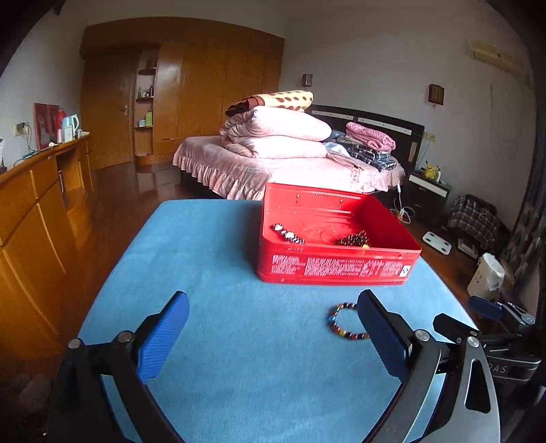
Q1. does the spot at pixel x=354, y=89 sit further than 420 centimetres away from the lens
Return a boolean.
A1. false

Q2. does the spot at pixel x=394, y=174 sit further than 300 centimetres away from the lens
Return a boolean.
A2. false

Q3. does the spot at pixel x=238, y=244 sit further than 50 centimetres away from the lens
Return a boolean.
A3. false

Q4. does the spot at pixel x=357, y=290 sit further than 70 centimetres away from the lens
Return a boolean.
A4. false

Q5. does the spot at pixel x=419, y=122 sit further than 330 centimetres away from the lens
Return a boolean.
A5. false

Q6. does the spot at pixel x=165, y=103 sit further than 100 centimetres away from the lens
Return a boolean.
A6. true

Q7. Kindly provide the distance between the spot at pixel x=357, y=290 and the spot at pixel x=238, y=244.
A7. 20 centimetres

Q8. Given 35 centimetres, is the spot at pixel x=344, y=376 nearer the camera than that? Return a boolean.
A8. true

